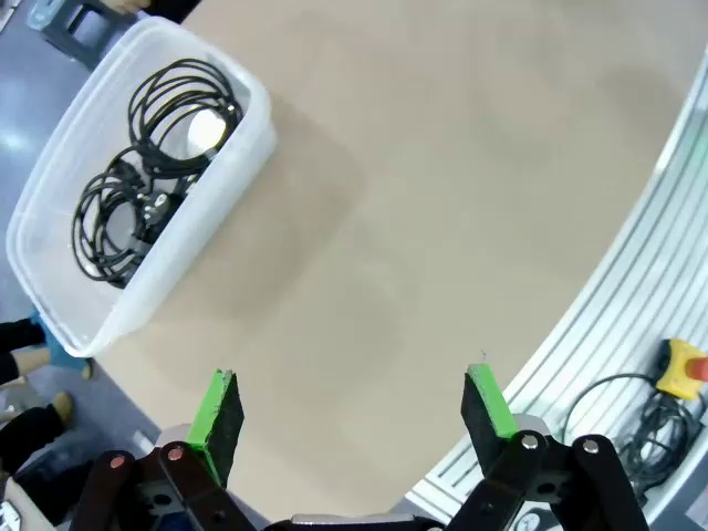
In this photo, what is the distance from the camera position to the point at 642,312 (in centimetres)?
50.7

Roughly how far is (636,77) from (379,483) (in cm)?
58.5

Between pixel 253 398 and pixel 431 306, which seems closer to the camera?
pixel 431 306

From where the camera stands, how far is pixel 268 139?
1.276ft

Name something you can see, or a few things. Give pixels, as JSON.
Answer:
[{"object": "stored black coiled cables", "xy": [151, 170]}]

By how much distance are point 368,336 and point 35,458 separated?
2313mm

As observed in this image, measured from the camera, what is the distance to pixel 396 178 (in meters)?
0.409

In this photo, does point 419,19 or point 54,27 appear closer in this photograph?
point 419,19

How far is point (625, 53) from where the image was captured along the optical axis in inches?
14.52

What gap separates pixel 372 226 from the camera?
41.3 centimetres

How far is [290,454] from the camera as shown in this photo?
431 millimetres

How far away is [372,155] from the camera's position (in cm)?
41.1

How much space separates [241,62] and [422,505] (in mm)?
683

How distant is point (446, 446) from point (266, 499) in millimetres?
232

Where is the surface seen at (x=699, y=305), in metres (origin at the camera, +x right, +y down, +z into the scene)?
(0.582, 0.056, 0.491)

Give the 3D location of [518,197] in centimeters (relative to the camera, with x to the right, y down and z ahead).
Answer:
(17.4, -7.9, 39.3)

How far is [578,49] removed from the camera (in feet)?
1.240

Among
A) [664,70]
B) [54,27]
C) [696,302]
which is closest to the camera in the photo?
[664,70]
